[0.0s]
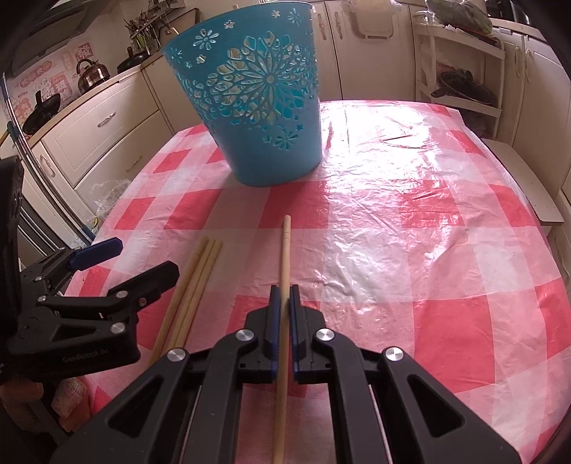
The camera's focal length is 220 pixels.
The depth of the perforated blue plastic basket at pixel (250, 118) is 0.146 metres.
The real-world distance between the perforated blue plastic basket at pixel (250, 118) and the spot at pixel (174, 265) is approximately 0.118 metres.
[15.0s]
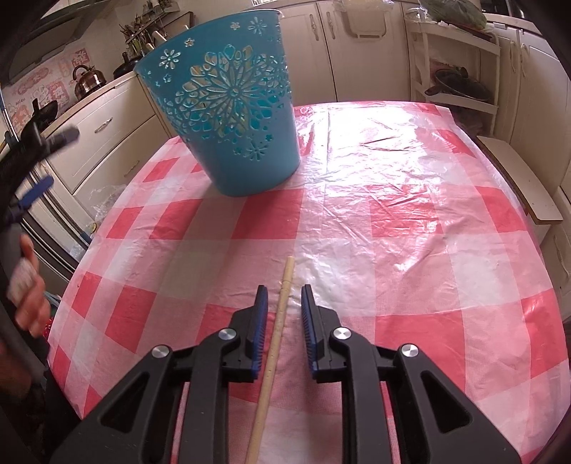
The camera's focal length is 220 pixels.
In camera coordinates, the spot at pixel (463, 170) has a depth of 0.158 metres.
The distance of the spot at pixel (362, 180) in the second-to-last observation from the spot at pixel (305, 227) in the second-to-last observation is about 0.069 metres.
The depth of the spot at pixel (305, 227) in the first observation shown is 0.164 metres.
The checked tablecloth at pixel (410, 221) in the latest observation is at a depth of 0.142 metres.
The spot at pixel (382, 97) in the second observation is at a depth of 0.809 metres.
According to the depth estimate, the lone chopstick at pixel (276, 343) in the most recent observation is 0.114 metres from the camera.
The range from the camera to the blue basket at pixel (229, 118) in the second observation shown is 0.141 metres.
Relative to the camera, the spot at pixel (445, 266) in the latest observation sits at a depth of 0.113 metres.
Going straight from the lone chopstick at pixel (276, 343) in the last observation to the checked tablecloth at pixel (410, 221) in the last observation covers 0.123 metres.
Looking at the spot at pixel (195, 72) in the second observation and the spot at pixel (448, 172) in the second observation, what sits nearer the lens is the spot at pixel (195, 72) in the second observation.
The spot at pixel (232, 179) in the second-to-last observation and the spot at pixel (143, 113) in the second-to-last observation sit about 1.308 metres from each other.
